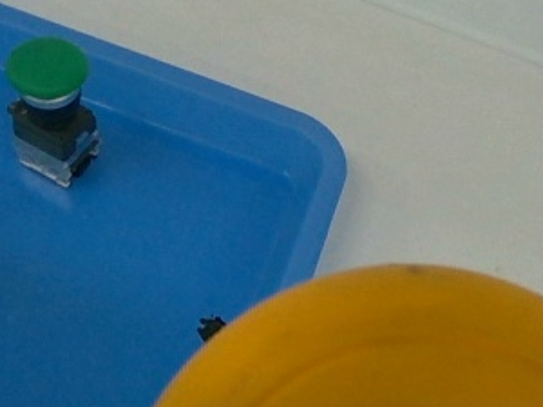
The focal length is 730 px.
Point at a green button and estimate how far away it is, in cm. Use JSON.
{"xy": [46, 69], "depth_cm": 33.3}
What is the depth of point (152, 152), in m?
0.408
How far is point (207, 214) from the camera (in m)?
0.392
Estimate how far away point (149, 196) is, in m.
0.392
